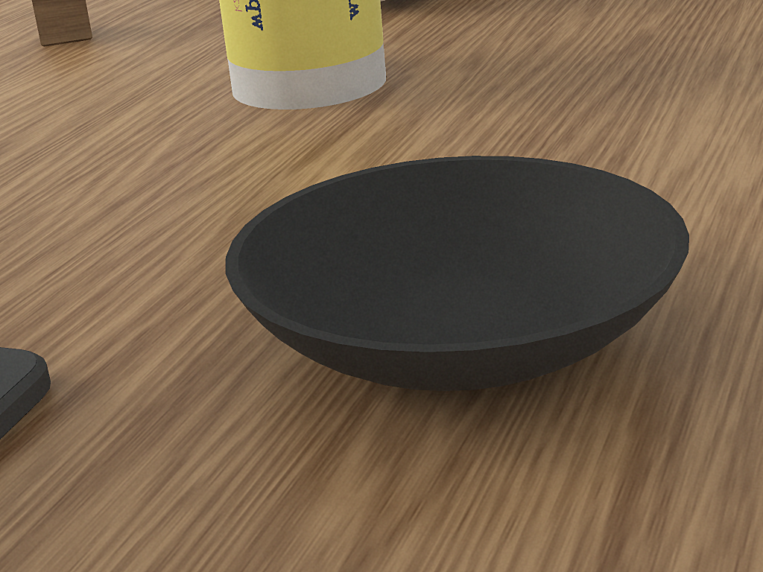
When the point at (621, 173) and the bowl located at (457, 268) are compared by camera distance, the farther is the point at (621, 173).
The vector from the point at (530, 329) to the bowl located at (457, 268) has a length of 4cm.
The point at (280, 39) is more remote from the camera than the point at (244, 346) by 15cm.
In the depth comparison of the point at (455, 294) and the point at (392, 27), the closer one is the point at (455, 294).
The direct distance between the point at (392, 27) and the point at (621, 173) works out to 21cm.
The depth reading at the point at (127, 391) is 29cm.
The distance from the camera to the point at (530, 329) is 29cm.
